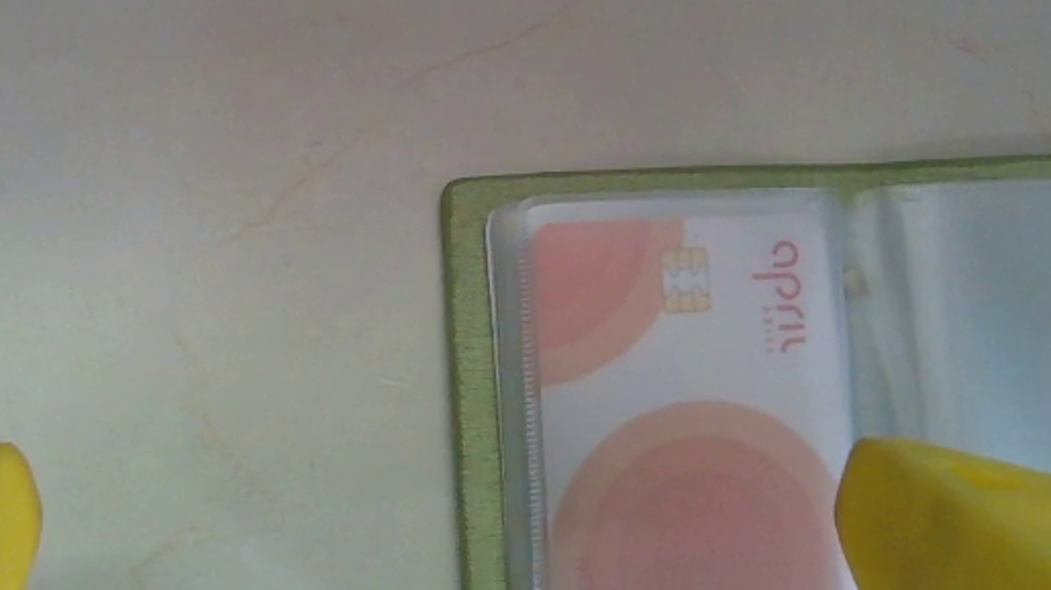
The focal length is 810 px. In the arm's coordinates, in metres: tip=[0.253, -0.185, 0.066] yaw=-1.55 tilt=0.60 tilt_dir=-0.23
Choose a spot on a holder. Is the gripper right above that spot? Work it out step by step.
Holder: pixel (470, 433)
Spot straight below the gripper: (388, 417)
Error right in the image ≈ 0.015 m
Error up in the image ≈ -0.002 m
Image right, in the arm's axes = (cos(yaw), sin(yaw)) = (cos(-1.55), sin(-1.55)) = (0.021, -1.000)
Image up, in the arm's axes = (-sin(yaw), cos(yaw)) = (1.000, 0.021)
Move = error right · image right + error up · image up = 0.015 · (0.021, -1.000) + (-0.002) · (1.000, 0.021) = (-0.002, -0.015) m
New position = tip + move = (0.253, -0.185) + (-0.002, -0.015) = (0.251, -0.200) m
Distance to move = √((-0.002)² + (-0.015)²) = 0.015 m
Lined up (within 0.02 m)? 0.015 < 0.02, so yes
